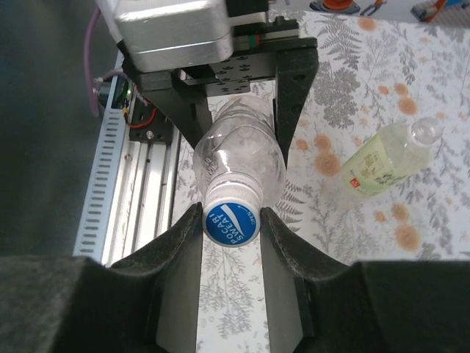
<question>Scanning the photo from top to bottom, which of the yellowish bottle near (397, 152) or the white bottle cap near (232, 205) would you reach first?
a) the yellowish bottle
b) the white bottle cap</question>
<answer>a</answer>
<question>If the robot visits the white bottle cap near (232, 205) first and then the yellowish bottle near (397, 152), which way does it travel between them, left or right?
a) left
b) right</question>
<answer>b</answer>
<question>If I crop a thin strip at a time from the left side, which of the yellowish bottle near (397, 152) or the white bottle cap near (232, 205) stays in the picture longer?
a) the yellowish bottle
b) the white bottle cap</question>
<answer>a</answer>
<question>Suppose the photo is turned upside down. Does the yellowish bottle near (397, 152) end up nearer the bottom than the white bottle cap near (232, 205)?
a) yes
b) no</question>
<answer>a</answer>
